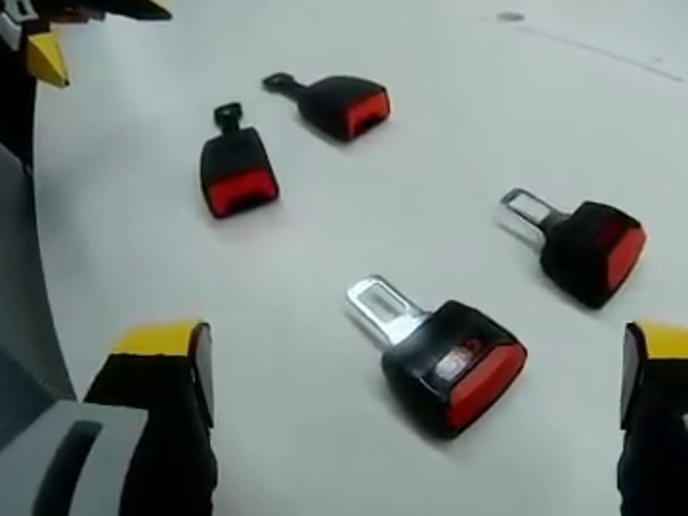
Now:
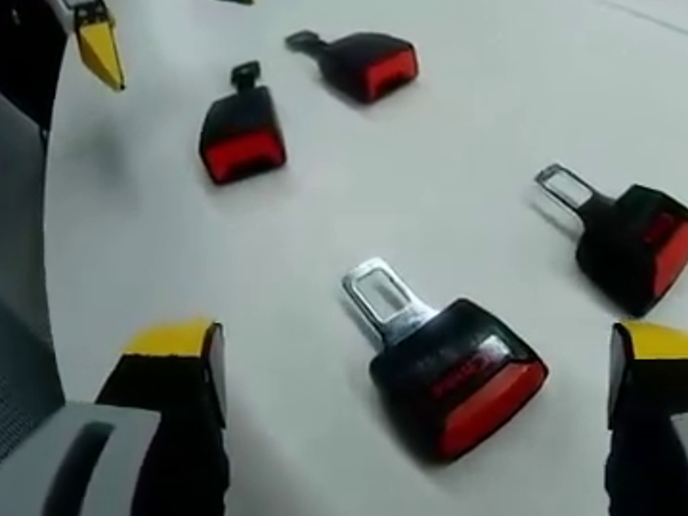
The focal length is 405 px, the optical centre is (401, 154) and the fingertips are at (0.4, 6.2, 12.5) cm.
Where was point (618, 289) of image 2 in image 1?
[575, 287]
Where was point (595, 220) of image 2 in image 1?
[554, 232]
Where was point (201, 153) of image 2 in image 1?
[202, 191]
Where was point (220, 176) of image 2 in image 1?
[220, 211]
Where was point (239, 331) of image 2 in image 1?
[256, 344]
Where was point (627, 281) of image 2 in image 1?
[583, 280]
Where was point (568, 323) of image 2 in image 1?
[538, 317]
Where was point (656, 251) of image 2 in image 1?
[607, 254]
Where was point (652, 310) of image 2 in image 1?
[608, 303]
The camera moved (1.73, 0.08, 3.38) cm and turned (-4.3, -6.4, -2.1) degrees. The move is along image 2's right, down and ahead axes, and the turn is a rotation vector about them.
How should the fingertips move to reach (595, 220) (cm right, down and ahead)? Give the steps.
In image 1: (554, 232)
Lens distortion: too large to triangulate
Depth: about 16.5 cm
Right of the camera: about 8.7 cm
Down from the camera: about 3.0 cm
From the fingertips = (right, down, depth) - fingertips = (8.7, 3.0, 16.5) - (0.4, 6.2, 12.5) = (8.3, -3.2, 4.0) cm
Between the fingers? no
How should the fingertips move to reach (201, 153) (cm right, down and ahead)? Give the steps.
In image 1: (202, 191)
Lens distortion: noticeable, but triangulation still works here
Corrected for the turn = (202, 191) rotated by (4.3, 6.4, 2.1) degrees = (255, 153)
Disparity in x = 255 - 201 = 54 px
Pixels from centre = 255 - 401 = -146 px
Depth = (focal length * move right - pixels from centre * move ahead) / disparity = (405 * 1.73 - (-146) * 3.38) / 54 = (700.65 - (-493.48)) / 54 = 1194.13 / 54 = 22.1 cm
Right of the camera: about -12.0 cm
Down from the camera: about 0.0 cm
From the fingertips = (right, down, depth) - fingertips = (-12.0, 0.0, 22.1) - (0.4, 6.2, 12.5) = (-12.4, -6.2, 9.6) cm
Between the fingers? no
